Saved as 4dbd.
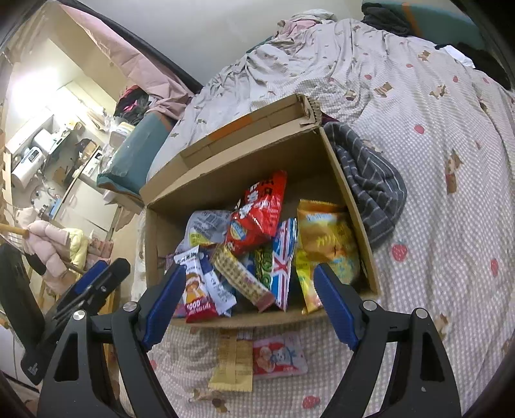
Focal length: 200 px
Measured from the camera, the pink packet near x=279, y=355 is 199 millimeters away.
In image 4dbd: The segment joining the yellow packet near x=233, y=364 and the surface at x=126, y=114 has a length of 1075 millimeters.
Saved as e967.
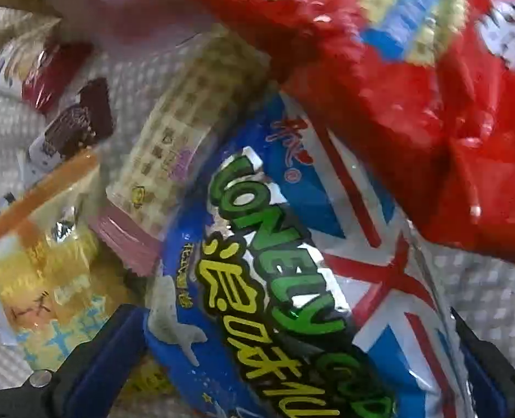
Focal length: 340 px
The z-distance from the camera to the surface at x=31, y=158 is 150 millimeters.
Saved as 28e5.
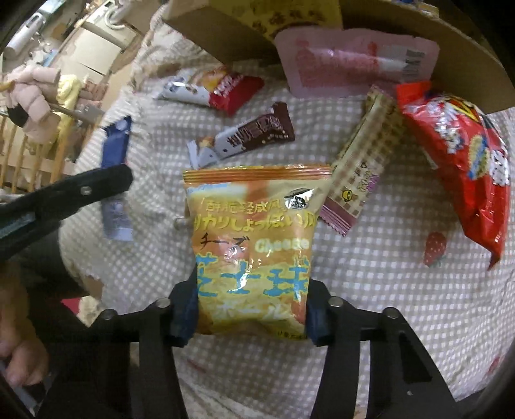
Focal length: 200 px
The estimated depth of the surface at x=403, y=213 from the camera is 97 millimeters.
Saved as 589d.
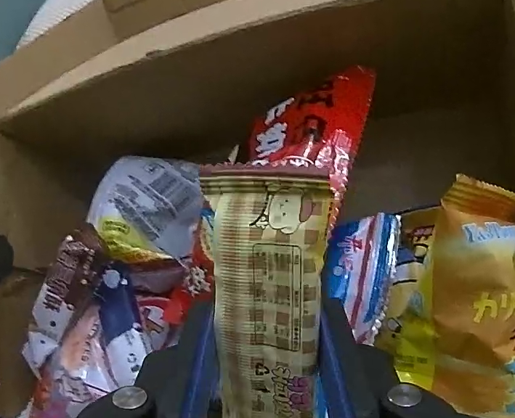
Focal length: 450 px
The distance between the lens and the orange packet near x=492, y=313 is 118 millimeters.
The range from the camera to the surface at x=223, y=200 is 113 millimeters.
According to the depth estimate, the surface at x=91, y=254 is 208 millimeters from the camera.
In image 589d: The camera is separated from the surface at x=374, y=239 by 185 millimeters.
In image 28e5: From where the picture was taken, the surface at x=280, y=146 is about 127 millimeters away.
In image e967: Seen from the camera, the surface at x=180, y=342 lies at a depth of 85 millimeters.
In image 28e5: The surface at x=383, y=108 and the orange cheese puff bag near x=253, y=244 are 112 millimeters apart.
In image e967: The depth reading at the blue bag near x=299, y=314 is 67 millimeters.
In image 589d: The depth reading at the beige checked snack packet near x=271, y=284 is 109 millimeters.
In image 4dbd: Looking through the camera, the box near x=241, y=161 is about 234 millimeters away.
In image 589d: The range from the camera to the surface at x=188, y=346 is 100 millimeters.
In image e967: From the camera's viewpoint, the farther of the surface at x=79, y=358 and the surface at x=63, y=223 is the surface at x=63, y=223.
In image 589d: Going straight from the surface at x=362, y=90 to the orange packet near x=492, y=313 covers 109 millimeters.
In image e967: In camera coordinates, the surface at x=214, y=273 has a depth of 75 millimeters.
